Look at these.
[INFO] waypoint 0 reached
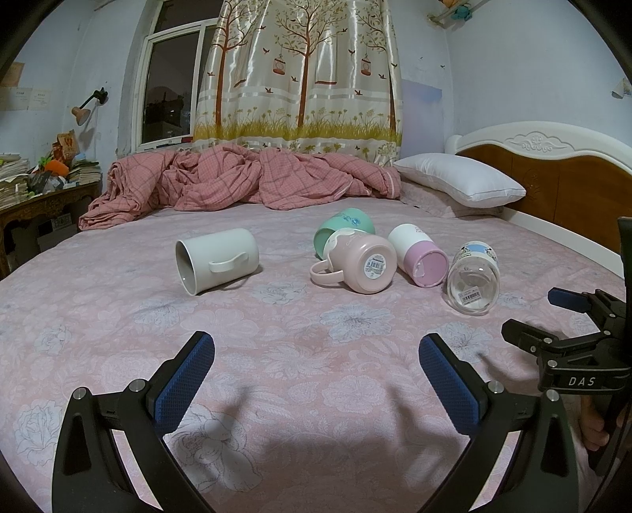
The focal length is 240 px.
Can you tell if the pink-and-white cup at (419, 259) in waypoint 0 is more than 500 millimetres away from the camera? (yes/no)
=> No.
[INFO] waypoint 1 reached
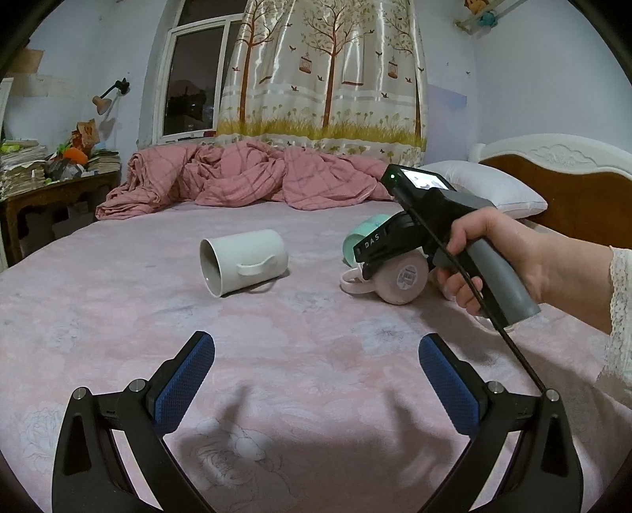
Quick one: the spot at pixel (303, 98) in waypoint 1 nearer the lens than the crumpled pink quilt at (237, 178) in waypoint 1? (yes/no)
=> No.
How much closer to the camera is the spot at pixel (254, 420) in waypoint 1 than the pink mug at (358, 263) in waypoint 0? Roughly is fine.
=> 172 millimetres.
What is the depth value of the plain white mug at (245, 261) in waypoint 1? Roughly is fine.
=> 298 millimetres.
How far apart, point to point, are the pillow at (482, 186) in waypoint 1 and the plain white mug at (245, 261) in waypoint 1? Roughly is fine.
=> 926 millimetres.
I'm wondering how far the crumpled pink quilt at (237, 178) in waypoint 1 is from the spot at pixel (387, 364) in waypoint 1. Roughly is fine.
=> 916 millimetres.
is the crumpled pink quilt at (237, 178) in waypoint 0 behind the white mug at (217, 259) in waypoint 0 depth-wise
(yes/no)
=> Yes.
